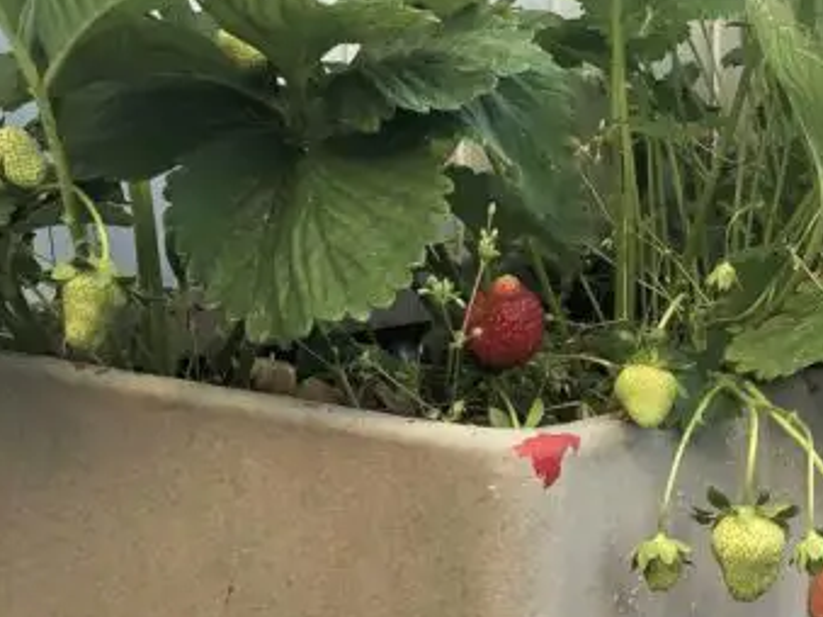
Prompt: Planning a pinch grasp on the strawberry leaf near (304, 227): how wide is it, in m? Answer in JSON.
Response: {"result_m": 0.085}

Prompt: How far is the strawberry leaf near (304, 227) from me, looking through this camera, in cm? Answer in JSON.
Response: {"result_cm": 94.0}

